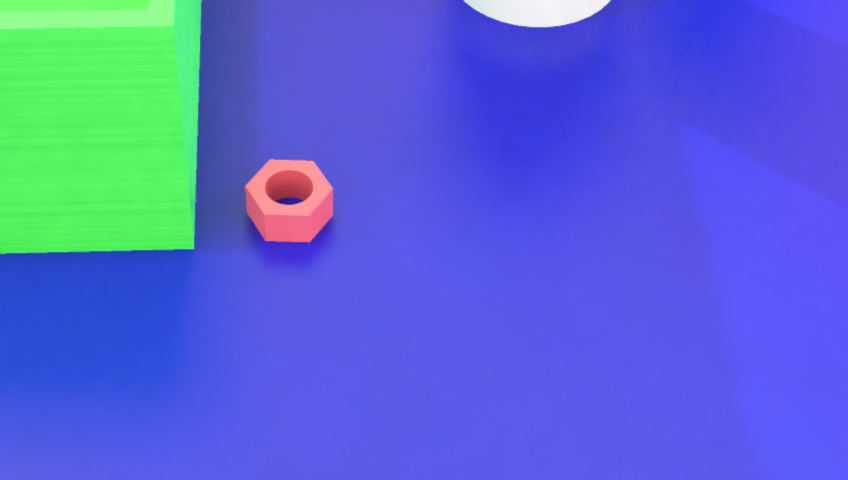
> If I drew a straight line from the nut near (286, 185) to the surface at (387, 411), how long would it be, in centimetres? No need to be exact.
7cm or so.
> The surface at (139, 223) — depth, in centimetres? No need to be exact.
It's about 48cm away.
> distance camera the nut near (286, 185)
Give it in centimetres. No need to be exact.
About 49cm.
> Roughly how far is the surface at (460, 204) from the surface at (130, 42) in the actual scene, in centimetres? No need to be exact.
It comes to 11cm.
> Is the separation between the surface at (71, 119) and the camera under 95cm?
yes
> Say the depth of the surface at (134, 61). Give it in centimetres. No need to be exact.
It's 44cm away.
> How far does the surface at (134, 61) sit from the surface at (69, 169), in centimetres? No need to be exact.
Looks like 4cm.
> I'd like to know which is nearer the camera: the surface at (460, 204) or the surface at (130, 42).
That's the surface at (130, 42).
